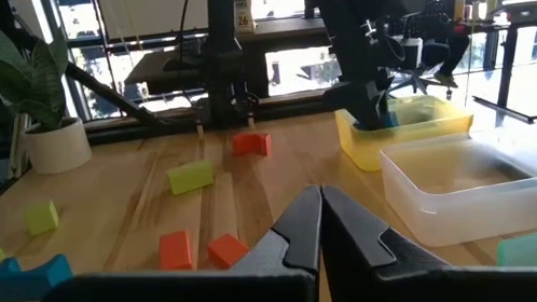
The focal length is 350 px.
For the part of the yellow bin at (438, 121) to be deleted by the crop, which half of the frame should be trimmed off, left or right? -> Right
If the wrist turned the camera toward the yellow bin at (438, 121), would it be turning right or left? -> Right
